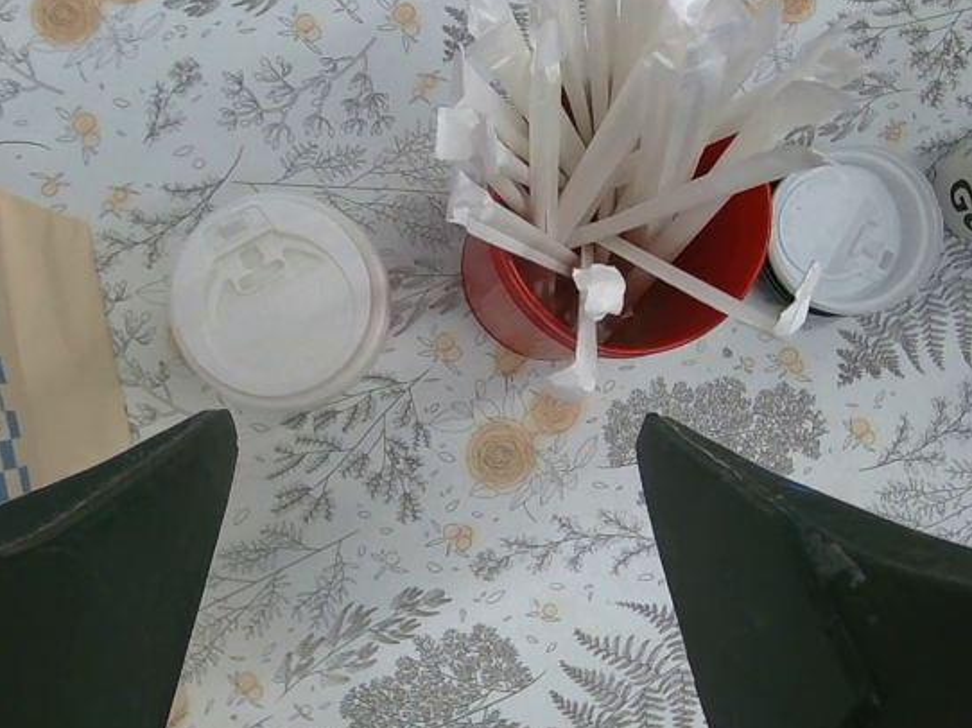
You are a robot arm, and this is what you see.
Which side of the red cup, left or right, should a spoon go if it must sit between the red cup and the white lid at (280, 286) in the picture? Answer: left
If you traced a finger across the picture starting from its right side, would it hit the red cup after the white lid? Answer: no
